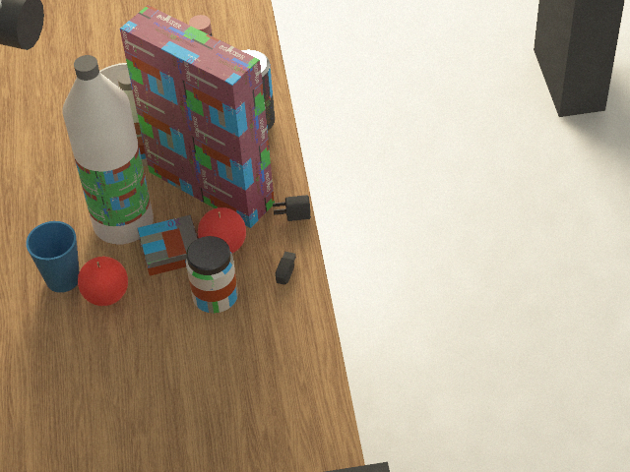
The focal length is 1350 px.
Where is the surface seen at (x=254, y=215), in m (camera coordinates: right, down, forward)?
(-0.086, -0.029, 1.924)

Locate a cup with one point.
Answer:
(55, 255)

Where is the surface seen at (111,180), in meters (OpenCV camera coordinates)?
(-0.274, -0.075, 1.819)

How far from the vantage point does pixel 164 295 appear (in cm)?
186.3

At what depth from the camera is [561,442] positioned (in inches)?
105.05

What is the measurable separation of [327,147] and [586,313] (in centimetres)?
73.9

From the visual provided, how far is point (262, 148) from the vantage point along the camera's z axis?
6.079ft

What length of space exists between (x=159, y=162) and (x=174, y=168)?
30 mm

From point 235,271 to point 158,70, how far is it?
0.300m

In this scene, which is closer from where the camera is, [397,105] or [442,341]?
[442,341]

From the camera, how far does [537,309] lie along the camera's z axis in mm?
2874

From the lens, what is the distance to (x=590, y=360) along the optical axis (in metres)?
2.787

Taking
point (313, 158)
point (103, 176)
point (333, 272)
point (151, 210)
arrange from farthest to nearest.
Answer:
point (313, 158)
point (333, 272)
point (151, 210)
point (103, 176)

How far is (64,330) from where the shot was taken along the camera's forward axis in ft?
6.010

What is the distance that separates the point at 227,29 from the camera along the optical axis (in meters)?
2.202

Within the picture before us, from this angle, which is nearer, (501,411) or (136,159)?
(136,159)

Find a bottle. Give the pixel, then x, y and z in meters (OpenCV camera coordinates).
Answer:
(106,154), at (-0.274, -0.107, 1.781)

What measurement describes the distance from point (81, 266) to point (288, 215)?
0.988 ft

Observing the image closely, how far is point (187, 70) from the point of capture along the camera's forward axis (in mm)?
1753
